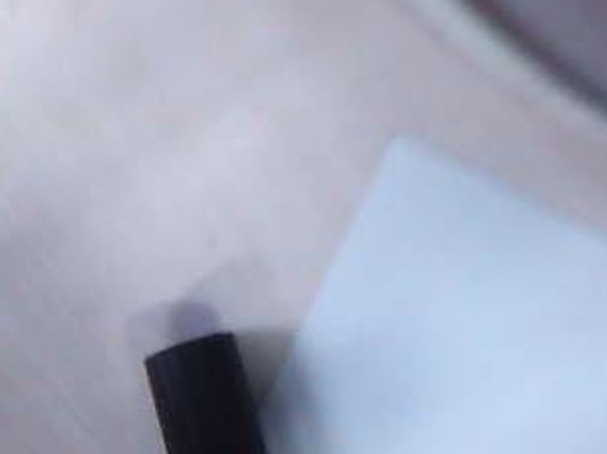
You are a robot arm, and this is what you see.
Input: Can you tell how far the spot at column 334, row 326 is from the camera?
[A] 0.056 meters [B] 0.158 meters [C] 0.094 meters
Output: B
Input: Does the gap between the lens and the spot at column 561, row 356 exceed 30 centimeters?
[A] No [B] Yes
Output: A
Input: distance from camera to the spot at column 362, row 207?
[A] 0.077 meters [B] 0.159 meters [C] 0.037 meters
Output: B
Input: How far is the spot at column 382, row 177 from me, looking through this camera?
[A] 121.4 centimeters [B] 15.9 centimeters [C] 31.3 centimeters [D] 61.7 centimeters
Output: B
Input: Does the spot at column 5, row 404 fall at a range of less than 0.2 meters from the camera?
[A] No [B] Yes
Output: B
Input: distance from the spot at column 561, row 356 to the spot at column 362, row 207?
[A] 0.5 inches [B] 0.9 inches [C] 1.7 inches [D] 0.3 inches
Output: C
